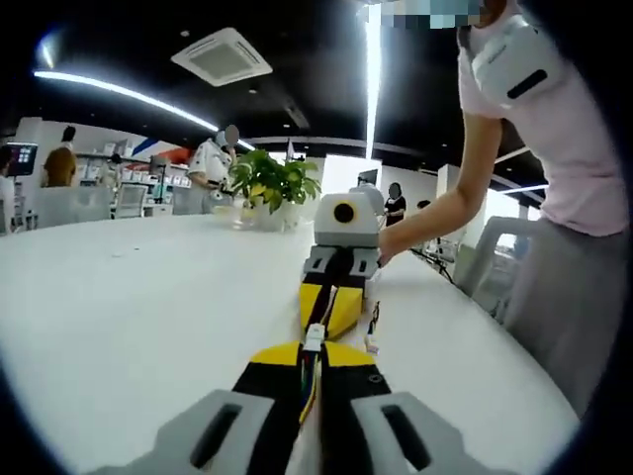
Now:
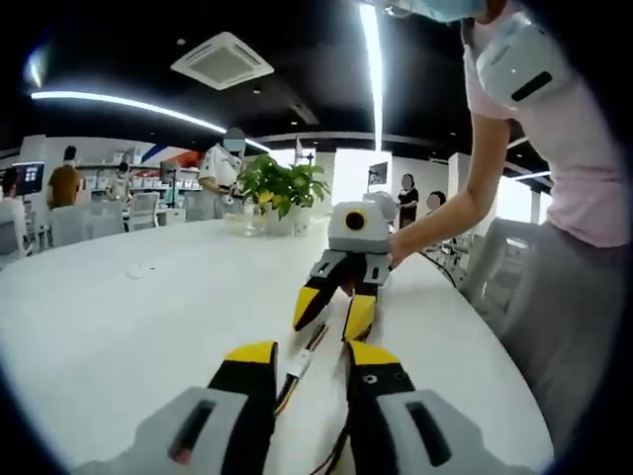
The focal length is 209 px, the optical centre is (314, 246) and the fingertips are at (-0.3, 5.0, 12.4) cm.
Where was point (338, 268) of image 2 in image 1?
[330, 264]
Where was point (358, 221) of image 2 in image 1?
[347, 213]
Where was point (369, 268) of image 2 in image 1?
[356, 262]
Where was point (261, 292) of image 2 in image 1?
[250, 281]
